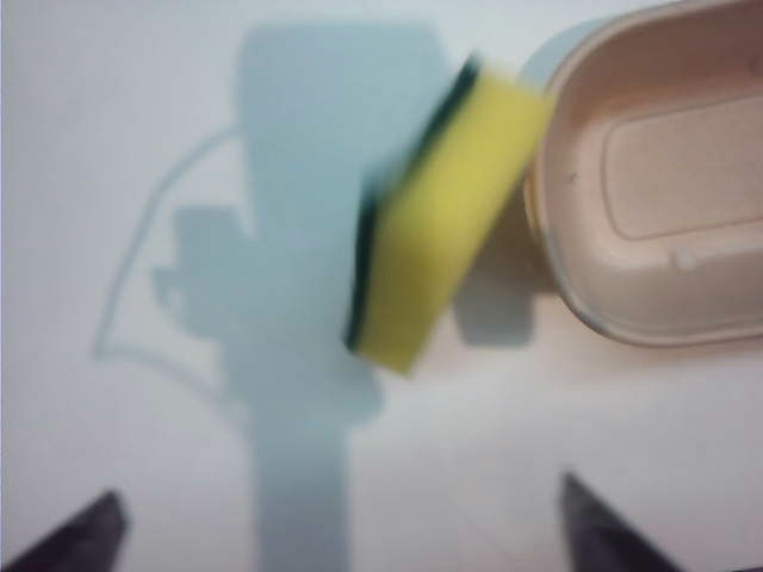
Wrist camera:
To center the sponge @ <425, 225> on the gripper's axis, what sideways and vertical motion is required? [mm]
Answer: Right: 17 millimetres, then up: 27 millimetres
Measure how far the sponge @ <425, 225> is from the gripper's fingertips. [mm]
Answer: 70 millimetres
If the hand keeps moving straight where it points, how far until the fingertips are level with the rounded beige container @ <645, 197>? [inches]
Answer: 6.1 inches
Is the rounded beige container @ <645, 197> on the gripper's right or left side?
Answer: Right
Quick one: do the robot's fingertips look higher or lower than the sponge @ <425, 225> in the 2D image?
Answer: Lower
